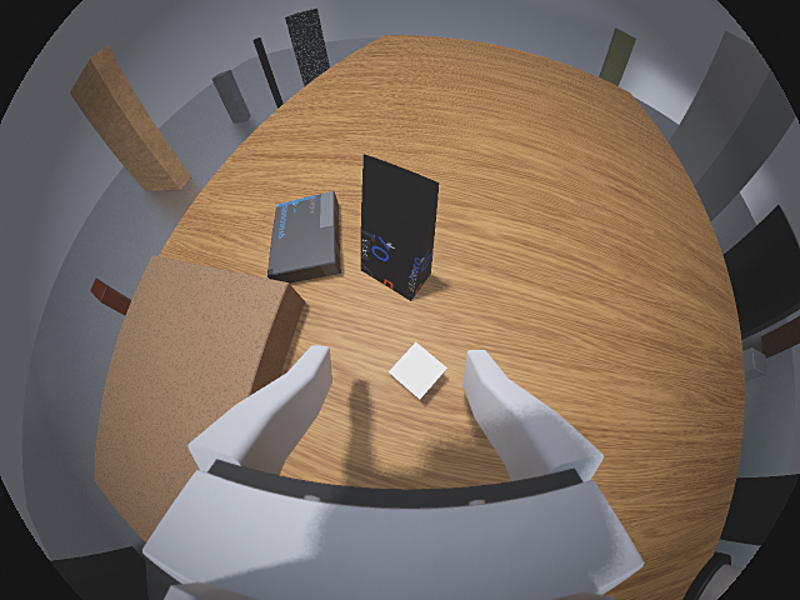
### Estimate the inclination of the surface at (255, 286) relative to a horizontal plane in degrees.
0 deg

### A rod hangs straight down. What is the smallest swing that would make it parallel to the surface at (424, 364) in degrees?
90 deg

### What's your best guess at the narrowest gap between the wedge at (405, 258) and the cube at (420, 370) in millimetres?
35 millimetres

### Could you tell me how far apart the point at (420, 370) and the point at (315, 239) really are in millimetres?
122 millimetres

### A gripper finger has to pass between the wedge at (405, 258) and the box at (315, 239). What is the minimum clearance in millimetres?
15 millimetres

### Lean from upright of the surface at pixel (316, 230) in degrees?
90 deg

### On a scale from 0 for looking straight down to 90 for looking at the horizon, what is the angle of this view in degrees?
24 deg

